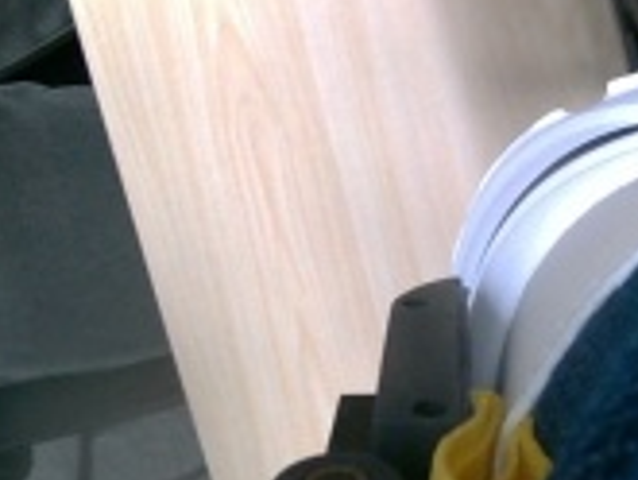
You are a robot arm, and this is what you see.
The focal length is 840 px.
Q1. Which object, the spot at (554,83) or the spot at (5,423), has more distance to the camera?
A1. the spot at (5,423)

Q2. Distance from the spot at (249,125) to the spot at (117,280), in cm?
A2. 16.5 centimetres

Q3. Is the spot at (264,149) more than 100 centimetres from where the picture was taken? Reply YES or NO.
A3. NO

